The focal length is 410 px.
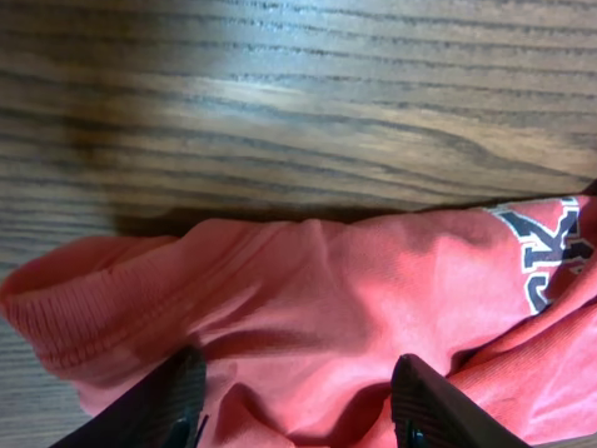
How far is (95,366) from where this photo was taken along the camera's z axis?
0.301ft

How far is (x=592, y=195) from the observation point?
0.539 feet

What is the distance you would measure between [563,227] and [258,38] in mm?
127

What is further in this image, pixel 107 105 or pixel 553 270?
pixel 553 270

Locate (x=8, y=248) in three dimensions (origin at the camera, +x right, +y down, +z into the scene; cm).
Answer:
(-8.2, 0.7, 11.5)

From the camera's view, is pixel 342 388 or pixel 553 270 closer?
pixel 342 388

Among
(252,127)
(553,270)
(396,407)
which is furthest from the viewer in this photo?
(553,270)

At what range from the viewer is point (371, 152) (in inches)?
5.10

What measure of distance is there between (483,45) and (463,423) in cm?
11.0

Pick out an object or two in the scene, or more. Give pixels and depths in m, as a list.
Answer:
- cloth (337, 274): 0.112 m

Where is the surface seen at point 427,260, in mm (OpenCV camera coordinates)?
(39, 11, 122)

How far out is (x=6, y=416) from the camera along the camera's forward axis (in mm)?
141

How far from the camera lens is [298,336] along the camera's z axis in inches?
4.27

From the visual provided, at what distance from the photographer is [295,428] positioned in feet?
0.427

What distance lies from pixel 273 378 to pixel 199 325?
28mm

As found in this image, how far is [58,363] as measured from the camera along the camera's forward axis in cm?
9.0

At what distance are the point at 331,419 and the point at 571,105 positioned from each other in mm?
136

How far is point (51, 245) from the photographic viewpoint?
4.63 inches
